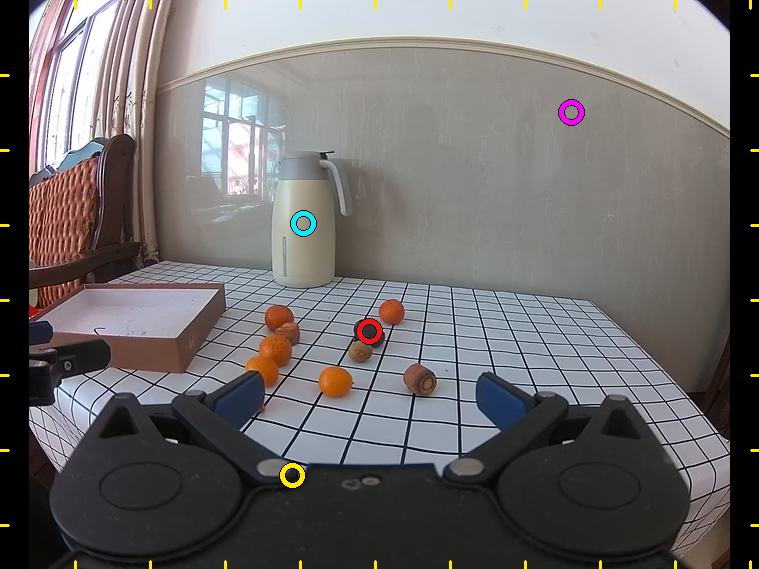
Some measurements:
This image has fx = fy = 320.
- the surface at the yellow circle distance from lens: 54 millimeters
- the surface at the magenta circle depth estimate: 542 millimeters
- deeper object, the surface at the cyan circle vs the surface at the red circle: the surface at the cyan circle
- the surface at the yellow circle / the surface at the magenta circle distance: 807 millimeters
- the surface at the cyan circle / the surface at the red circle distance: 294 millimeters
